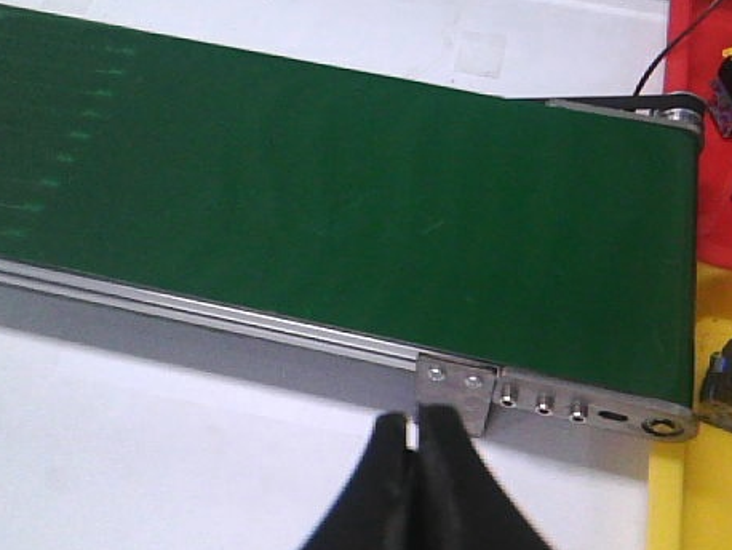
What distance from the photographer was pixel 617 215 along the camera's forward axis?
0.35 m

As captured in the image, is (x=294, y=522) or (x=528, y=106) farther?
(x=528, y=106)

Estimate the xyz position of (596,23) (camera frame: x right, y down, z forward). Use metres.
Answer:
(0.157, -0.171, 0.524)

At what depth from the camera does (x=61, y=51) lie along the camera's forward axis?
41.2cm

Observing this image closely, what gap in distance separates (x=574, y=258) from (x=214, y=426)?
184 mm

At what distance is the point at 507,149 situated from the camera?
1.227 ft

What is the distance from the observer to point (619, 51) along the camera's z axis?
0.51 m

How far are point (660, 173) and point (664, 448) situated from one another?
0.13 m

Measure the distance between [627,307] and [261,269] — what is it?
0.16m

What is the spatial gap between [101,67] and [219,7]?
15.8 cm

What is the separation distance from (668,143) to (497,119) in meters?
0.08

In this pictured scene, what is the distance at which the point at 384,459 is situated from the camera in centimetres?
9.6

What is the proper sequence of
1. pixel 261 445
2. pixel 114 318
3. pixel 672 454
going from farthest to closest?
pixel 114 318 > pixel 261 445 > pixel 672 454

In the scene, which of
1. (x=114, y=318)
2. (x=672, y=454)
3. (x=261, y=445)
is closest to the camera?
(x=672, y=454)

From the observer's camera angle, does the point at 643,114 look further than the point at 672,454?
Yes

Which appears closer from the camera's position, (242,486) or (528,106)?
(242,486)

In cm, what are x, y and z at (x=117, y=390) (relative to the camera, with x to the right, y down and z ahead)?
(-11.9, 5.5, 38.8)

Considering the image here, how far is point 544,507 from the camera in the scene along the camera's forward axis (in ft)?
1.16

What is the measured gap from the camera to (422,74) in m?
0.50

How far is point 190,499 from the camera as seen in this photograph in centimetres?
36.0

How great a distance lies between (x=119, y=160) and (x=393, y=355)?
160 millimetres

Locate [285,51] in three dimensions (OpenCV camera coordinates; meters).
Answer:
(-0.052, -0.146, 0.515)

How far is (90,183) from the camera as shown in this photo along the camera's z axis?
0.37 metres
